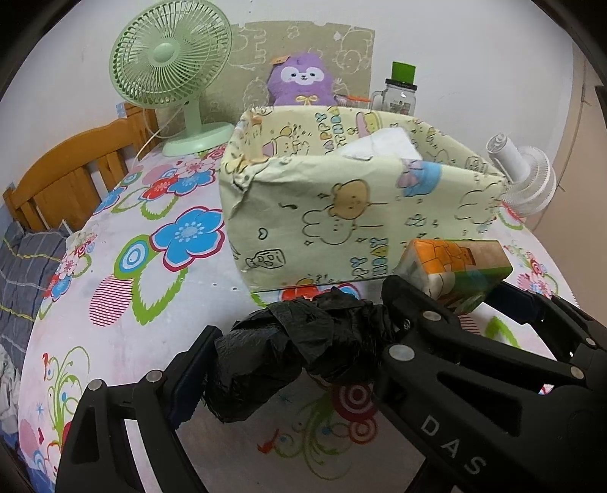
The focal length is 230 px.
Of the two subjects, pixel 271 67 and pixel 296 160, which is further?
pixel 271 67

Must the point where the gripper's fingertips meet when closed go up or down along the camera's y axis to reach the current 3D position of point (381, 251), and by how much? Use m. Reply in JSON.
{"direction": "up", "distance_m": 0.044}

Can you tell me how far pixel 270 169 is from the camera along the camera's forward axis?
93 mm

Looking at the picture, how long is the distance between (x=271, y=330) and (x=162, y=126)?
0.646 metres

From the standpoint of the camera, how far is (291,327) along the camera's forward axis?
0.083 m

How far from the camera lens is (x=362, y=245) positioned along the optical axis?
139mm

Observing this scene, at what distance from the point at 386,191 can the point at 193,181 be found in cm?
27.8

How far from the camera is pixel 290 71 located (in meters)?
0.363

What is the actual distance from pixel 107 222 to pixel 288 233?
290 mm

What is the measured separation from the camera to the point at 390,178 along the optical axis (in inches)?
4.05

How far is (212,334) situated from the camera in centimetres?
9.5

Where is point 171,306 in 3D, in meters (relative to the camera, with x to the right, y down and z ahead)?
(-0.103, 0.032, 0.156)

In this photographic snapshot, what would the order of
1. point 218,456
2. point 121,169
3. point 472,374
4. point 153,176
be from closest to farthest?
point 472,374, point 218,456, point 153,176, point 121,169

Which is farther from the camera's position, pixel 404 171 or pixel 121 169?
pixel 121 169

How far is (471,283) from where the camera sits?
0.094 metres

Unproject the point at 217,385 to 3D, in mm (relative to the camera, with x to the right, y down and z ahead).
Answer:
(-34, 47, 78)

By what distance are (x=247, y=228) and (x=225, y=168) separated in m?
0.034

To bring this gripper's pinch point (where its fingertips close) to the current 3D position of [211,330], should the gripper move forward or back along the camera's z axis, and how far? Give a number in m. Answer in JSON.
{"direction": "back", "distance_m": 0.033}

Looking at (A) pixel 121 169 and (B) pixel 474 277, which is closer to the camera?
(B) pixel 474 277

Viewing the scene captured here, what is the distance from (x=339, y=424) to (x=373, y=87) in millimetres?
674

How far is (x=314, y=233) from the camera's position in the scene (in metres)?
0.126

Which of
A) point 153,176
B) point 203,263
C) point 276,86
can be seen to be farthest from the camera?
point 276,86

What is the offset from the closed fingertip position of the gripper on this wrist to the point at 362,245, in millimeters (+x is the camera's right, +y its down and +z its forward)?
(35, -46, 9)

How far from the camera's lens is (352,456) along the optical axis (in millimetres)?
95

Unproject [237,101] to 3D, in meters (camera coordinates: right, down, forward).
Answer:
(-0.170, -0.405, 0.456)

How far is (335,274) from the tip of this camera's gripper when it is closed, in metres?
0.045

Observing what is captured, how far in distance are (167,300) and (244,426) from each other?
112 mm
